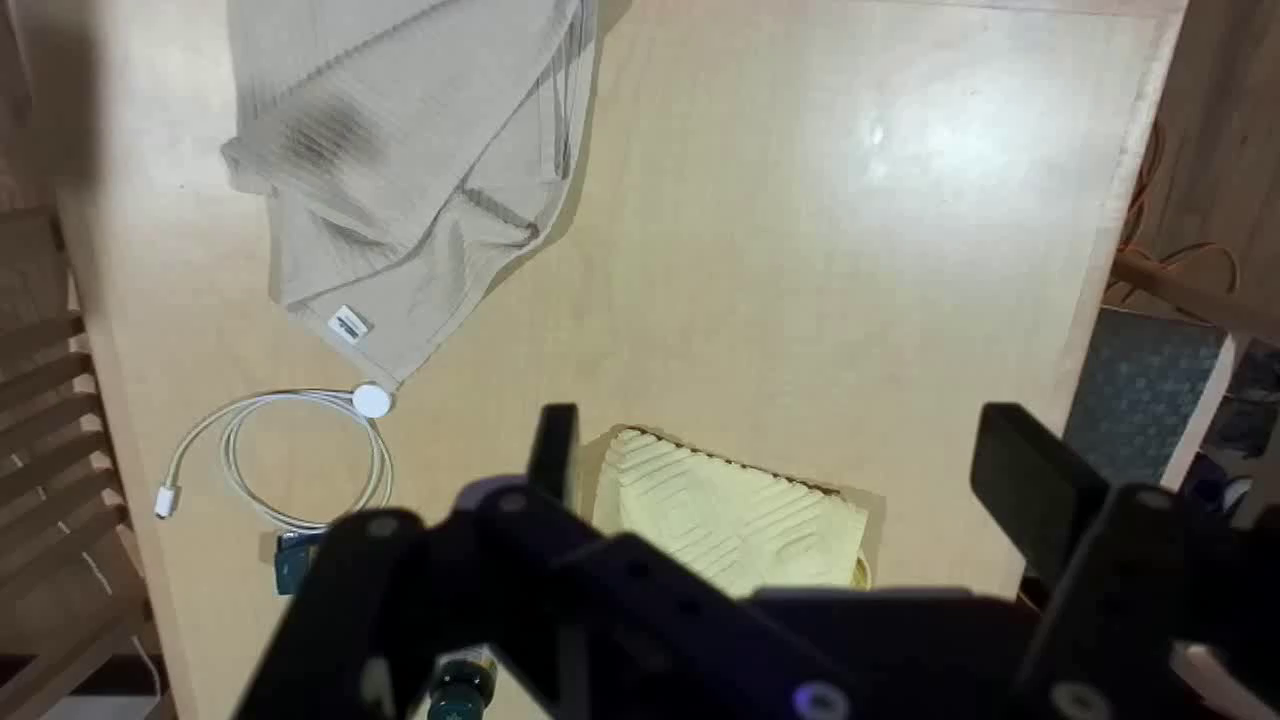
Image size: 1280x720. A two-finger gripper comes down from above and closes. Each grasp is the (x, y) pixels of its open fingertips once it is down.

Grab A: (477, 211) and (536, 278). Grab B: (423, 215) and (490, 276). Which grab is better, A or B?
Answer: A

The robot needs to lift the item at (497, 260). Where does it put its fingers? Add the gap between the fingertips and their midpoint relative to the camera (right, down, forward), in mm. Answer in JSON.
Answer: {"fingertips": [[487, 221], [523, 273]], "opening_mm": 43, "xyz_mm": [-96, -79, 505]}

